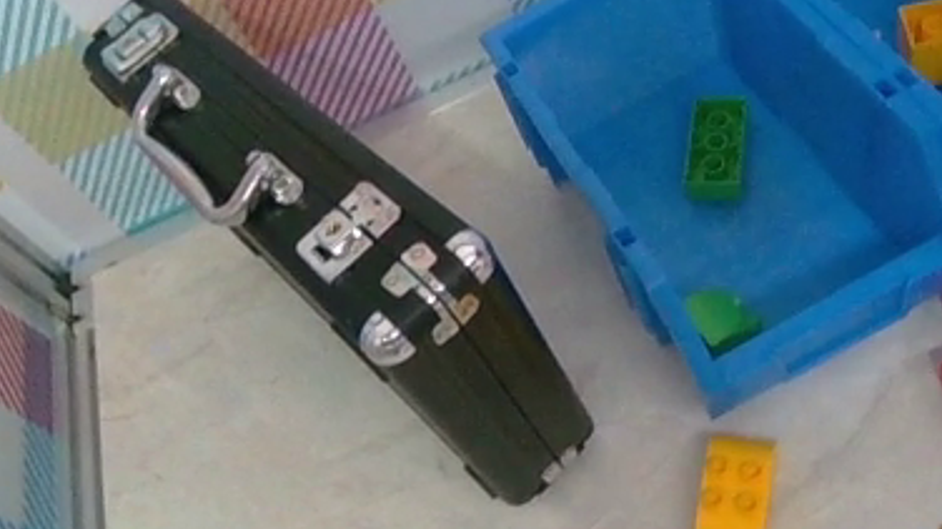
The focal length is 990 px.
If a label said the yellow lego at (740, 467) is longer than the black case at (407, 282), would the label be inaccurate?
yes
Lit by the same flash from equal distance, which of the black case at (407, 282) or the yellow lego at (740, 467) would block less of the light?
the yellow lego
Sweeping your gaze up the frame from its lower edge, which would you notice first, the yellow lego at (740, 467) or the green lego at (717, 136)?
the yellow lego
